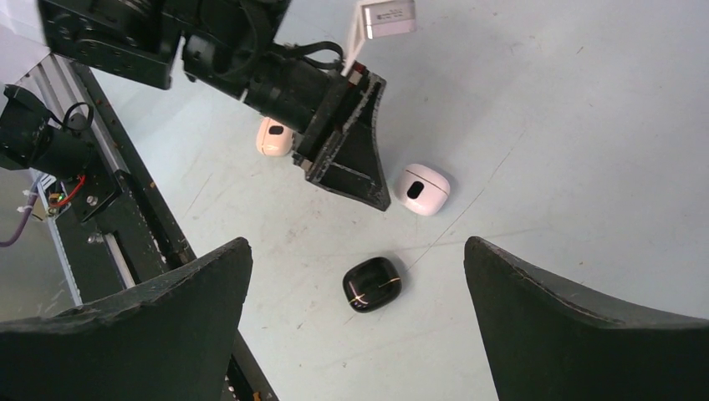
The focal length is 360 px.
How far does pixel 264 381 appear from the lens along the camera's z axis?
0.354 metres

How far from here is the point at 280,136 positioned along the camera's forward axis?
0.420m

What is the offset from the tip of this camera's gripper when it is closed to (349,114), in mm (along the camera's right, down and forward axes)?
(-6, -88, 140)

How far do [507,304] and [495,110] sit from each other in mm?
319

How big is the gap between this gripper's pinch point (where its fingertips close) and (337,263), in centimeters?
22.7

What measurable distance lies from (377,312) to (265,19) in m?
0.261

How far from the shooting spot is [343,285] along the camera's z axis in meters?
0.346

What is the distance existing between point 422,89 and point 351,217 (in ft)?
0.556

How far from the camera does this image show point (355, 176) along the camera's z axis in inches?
12.45

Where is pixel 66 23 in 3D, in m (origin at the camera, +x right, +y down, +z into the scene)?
(-0.180, -0.110, 0.221)

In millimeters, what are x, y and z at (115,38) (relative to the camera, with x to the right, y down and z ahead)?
(-158, -107, 232)

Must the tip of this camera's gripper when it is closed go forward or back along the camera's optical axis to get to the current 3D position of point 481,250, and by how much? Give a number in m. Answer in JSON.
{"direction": "back", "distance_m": 0.021}

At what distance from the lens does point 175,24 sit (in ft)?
0.779

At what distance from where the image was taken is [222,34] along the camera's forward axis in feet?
0.775

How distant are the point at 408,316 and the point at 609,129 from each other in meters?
0.260

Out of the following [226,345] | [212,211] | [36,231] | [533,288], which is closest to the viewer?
[533,288]

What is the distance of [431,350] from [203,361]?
0.840ft

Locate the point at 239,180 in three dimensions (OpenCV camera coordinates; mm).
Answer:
(-145, -25, 443)

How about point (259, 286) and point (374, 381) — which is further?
point (259, 286)

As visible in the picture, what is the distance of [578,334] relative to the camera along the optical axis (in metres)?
0.071

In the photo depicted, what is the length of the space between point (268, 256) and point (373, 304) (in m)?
0.136

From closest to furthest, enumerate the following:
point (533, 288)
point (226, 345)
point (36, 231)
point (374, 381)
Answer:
point (533, 288), point (226, 345), point (374, 381), point (36, 231)

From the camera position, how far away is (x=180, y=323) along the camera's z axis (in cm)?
9.1

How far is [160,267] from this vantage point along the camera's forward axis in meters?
0.429

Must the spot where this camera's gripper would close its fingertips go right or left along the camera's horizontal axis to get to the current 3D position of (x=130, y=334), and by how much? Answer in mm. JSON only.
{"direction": "left", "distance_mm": 45}

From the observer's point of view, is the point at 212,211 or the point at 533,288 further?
the point at 212,211

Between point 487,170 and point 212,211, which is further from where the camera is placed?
point 212,211
